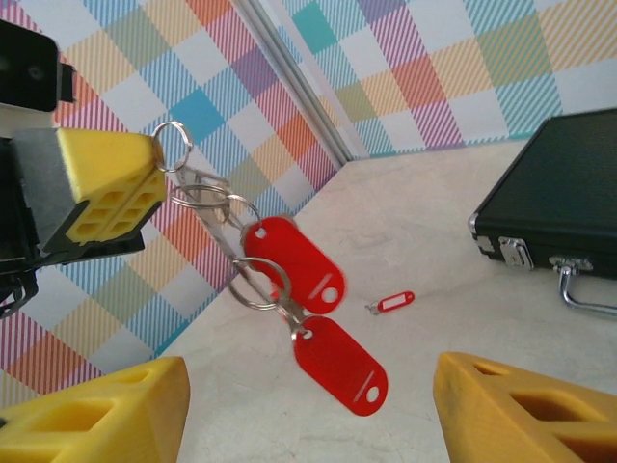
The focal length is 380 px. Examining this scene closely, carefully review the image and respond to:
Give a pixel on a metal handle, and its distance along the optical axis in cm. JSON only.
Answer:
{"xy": [568, 292], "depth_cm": 34.2}

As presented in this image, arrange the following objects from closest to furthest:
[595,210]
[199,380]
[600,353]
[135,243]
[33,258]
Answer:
[33,258] → [135,243] → [600,353] → [595,210] → [199,380]

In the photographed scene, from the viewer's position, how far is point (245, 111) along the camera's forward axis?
2.789ft

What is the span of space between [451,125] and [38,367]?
2.852 feet

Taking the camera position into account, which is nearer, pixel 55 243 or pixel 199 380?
pixel 55 243

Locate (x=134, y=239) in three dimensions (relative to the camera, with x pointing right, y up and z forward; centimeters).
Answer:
(-10.0, -0.4, 22.3)

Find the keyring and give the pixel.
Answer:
(174, 146)

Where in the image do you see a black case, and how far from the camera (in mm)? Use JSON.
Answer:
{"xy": [564, 188], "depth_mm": 368}

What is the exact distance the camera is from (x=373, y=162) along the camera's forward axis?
0.855m

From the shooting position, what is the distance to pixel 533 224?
1.175 ft

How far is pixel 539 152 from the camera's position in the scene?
1.414ft

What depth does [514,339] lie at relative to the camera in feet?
1.155

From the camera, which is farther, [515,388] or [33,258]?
[33,258]

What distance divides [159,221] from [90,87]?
0.272 m

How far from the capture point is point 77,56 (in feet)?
2.184

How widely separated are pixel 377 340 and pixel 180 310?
49.8 centimetres

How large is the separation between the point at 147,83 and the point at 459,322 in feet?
2.275

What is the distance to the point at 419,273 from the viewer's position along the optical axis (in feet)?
1.616

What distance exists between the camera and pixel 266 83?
2.869 ft

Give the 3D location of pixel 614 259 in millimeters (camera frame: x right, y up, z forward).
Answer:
(260, -23, 314)
